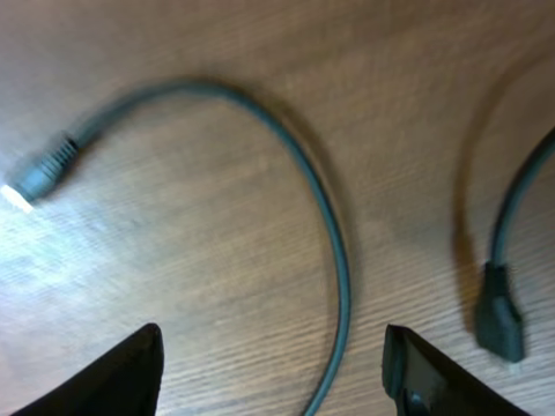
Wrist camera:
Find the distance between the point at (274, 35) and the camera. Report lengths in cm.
approximately 15.5 centimetres
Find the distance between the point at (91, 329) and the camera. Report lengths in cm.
approximately 18.6 centimetres
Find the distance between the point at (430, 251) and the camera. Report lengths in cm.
approximately 16.8 centimetres
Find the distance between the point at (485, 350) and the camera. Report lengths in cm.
approximately 17.5 centimetres
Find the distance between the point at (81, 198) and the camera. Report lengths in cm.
approximately 17.4 centimetres
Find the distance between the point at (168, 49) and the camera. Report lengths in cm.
approximately 15.9 centimetres
